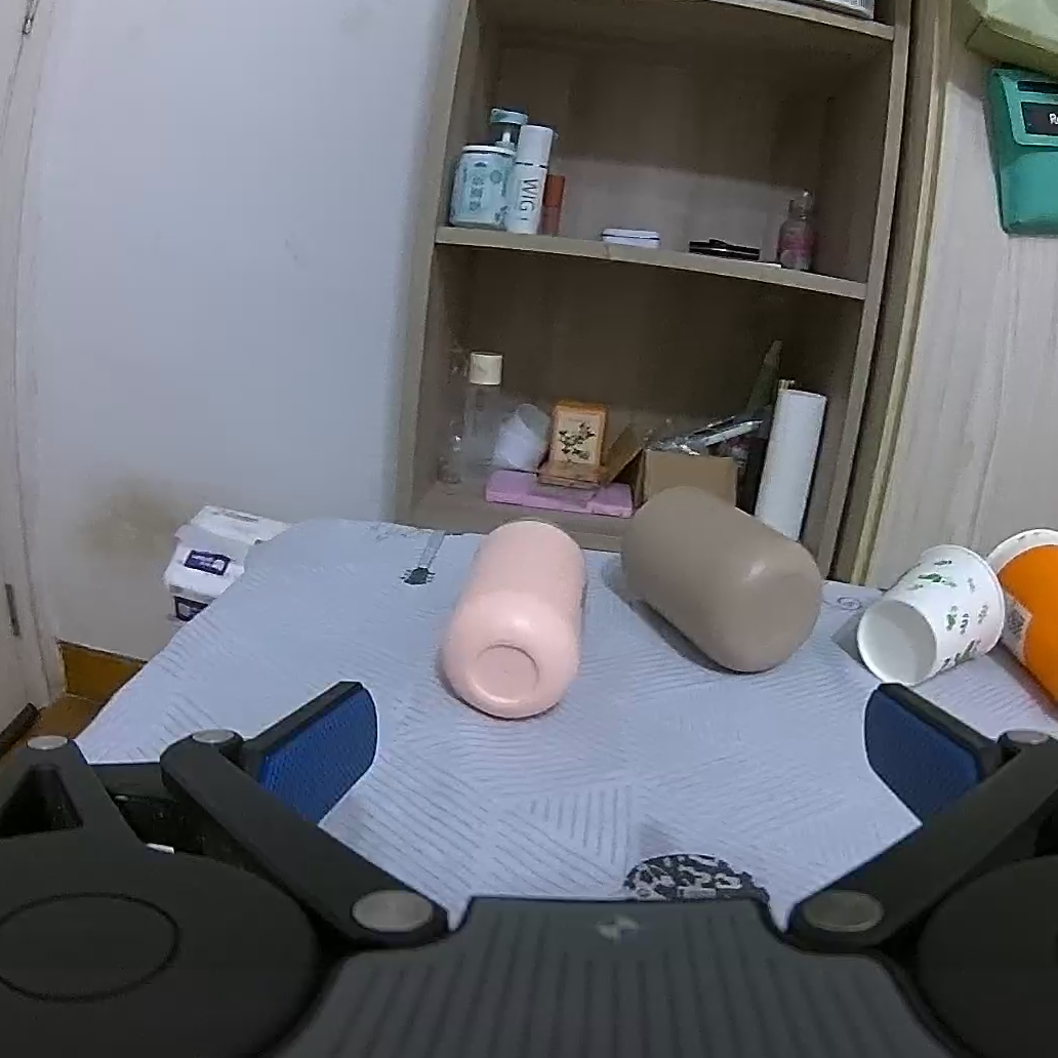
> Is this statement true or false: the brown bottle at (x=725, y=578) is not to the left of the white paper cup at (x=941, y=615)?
false
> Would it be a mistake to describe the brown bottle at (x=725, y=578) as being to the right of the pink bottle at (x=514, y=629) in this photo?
no
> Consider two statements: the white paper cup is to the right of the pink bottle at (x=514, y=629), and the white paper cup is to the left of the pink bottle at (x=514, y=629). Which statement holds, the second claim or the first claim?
the first claim
